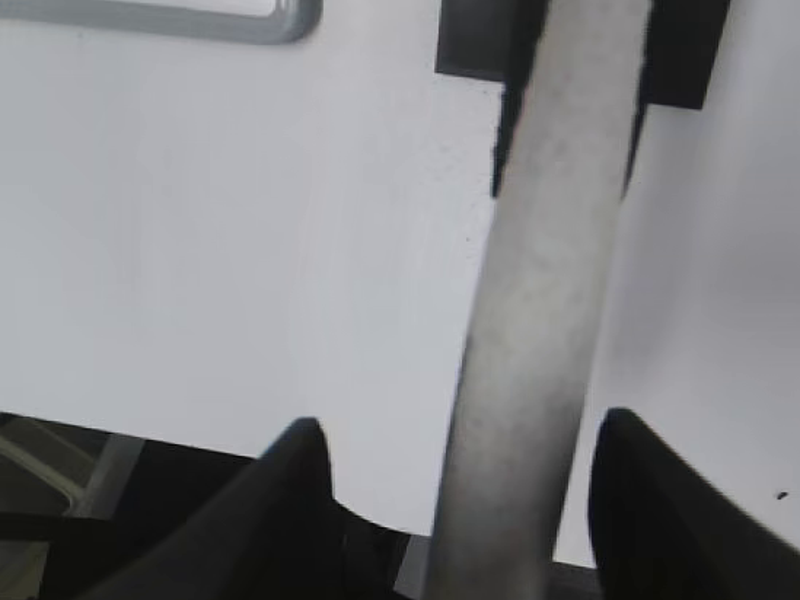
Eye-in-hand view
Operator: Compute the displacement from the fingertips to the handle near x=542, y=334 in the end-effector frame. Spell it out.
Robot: One centimetre right, then four centimetres up, then two centimetres back
